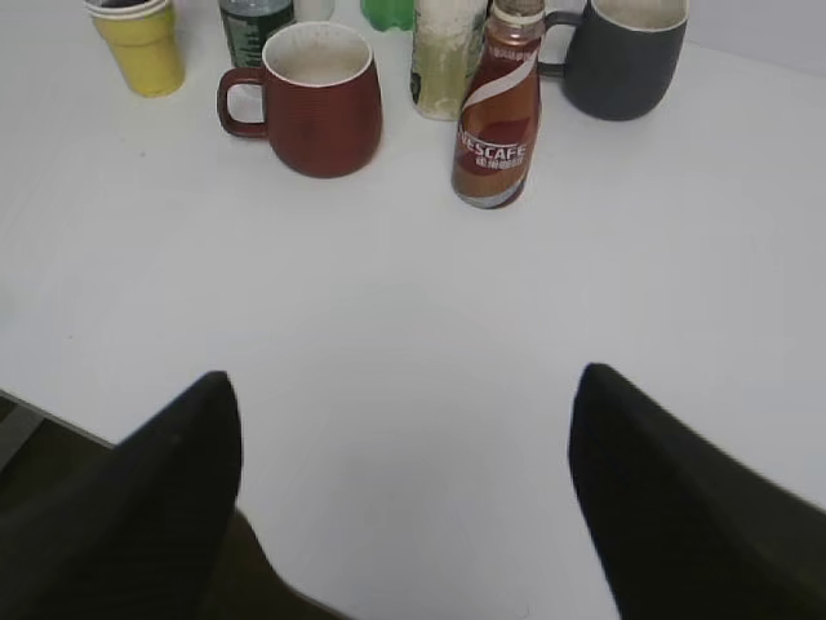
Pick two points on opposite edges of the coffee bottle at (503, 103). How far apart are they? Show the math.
True size ≈ 4.9 cm
Opposite edges: (466, 99), (539, 107)
Apparent size = √((539 − 466)² + (107 − 99)²) = 73 px
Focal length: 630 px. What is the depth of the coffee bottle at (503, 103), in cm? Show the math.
Distance from the camera = focal length × true size / apparent size = 630 × 4.9 / 73 = 42.3 cm
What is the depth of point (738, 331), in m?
0.42
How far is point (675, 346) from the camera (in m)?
0.41
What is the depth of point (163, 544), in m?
0.09
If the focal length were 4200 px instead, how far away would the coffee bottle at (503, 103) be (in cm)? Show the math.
Distance from the camera = focal length × true size / apparent size = 4200 × 4.9 / 73 = 281.9 cm
